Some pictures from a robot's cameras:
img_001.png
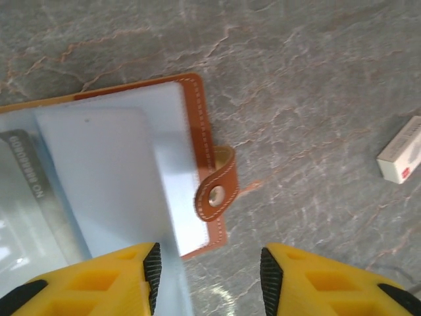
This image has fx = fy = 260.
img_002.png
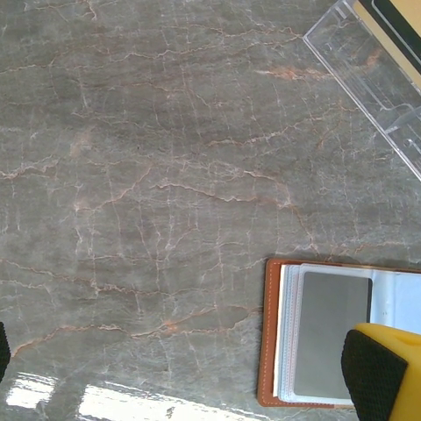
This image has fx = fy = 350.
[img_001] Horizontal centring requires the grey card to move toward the right.
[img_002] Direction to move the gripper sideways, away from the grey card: left.
